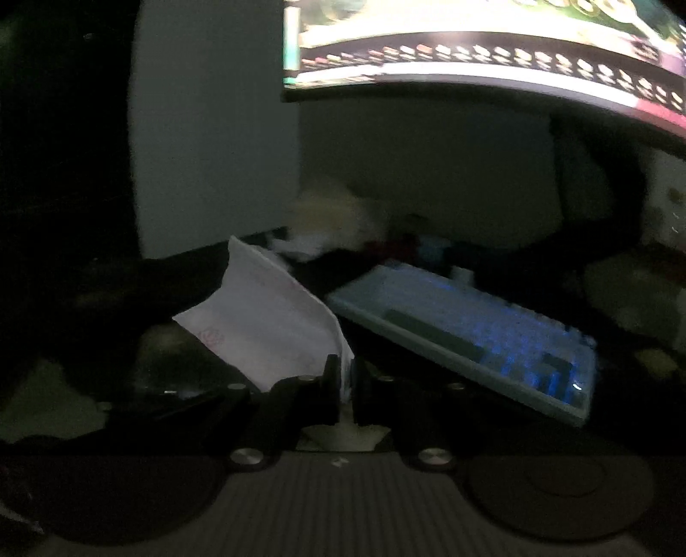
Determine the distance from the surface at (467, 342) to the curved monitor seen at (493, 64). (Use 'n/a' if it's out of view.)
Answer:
about 271 mm
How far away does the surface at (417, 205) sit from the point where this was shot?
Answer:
about 567 mm
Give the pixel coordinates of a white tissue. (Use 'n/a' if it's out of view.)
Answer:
(265, 326)
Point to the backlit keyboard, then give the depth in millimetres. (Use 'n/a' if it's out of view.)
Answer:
(472, 339), 308 mm
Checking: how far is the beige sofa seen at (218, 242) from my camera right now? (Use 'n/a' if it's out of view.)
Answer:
n/a
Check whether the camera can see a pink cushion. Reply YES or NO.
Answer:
NO
